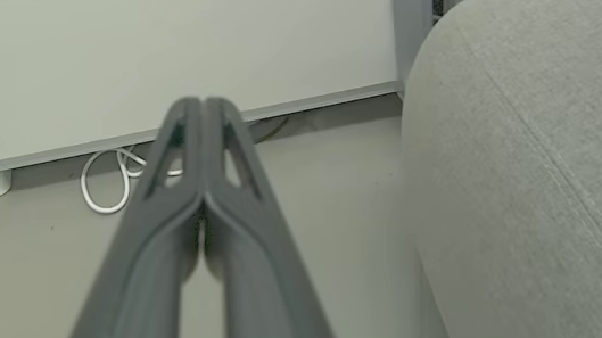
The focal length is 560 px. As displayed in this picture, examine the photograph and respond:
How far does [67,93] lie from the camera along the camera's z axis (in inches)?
30.08

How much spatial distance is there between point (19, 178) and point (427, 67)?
2.434 ft

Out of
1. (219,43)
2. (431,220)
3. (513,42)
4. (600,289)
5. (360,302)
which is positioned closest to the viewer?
(600,289)

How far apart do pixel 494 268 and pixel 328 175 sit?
19.06 inches

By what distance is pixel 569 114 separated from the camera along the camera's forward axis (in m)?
0.329

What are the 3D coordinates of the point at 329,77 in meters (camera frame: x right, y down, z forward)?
(0.041, -0.133, 0.817)

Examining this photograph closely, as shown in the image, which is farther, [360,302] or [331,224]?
[331,224]

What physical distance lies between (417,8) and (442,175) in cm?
40.3

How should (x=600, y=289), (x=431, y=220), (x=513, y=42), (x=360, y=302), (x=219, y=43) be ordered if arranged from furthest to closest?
1. (x=219, y=43)
2. (x=360, y=302)
3. (x=431, y=220)
4. (x=513, y=42)
5. (x=600, y=289)

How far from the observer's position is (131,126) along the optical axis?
818mm

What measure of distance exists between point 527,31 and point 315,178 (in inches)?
18.16

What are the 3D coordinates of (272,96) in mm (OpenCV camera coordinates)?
(-42, -107, 820)

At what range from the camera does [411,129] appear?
506 mm

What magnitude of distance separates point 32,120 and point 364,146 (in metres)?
0.502

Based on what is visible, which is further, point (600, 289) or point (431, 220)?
point (431, 220)

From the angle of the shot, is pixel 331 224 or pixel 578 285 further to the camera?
pixel 331 224

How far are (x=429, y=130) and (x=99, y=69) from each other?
1.630ft

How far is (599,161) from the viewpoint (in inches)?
11.87

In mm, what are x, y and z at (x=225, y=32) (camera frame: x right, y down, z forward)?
(-101, -186, 741)

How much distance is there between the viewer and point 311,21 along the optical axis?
2.469 feet

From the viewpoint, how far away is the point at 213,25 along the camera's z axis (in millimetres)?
733

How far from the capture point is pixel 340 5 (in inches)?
29.29

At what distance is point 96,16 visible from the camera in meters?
0.696
